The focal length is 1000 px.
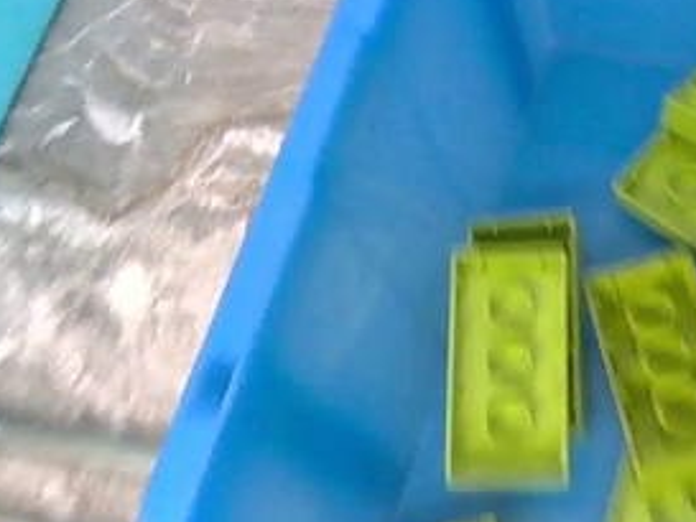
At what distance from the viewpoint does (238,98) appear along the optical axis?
378 mm

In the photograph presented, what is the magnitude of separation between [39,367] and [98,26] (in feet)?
0.448

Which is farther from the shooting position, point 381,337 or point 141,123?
point 141,123

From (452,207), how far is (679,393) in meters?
0.084

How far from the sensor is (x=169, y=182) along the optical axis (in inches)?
14.70

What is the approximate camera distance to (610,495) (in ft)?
0.888

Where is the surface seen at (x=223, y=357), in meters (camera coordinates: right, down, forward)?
(-0.025, 0.020, 0.207)

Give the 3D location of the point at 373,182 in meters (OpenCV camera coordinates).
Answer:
(0.007, -0.018, 0.243)

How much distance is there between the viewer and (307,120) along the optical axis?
0.223 metres

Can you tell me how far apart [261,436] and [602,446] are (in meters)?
0.112

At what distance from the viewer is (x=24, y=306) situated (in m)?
0.371

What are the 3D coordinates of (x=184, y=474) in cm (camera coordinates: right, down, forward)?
(-3.1, 4.2, 19.9)

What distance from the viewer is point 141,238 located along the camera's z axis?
36.7 cm

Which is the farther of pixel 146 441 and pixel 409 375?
pixel 146 441

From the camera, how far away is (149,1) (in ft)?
1.345

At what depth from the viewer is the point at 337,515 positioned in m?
0.256

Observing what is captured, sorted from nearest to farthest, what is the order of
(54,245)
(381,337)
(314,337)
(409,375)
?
(314,337), (381,337), (409,375), (54,245)

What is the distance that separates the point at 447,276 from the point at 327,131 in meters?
0.086

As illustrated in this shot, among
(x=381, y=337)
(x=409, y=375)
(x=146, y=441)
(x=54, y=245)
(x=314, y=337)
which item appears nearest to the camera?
(x=314, y=337)

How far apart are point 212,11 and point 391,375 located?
188 mm

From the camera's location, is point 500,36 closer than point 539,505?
No

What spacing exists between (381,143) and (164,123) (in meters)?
0.161

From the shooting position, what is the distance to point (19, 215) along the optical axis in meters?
0.388
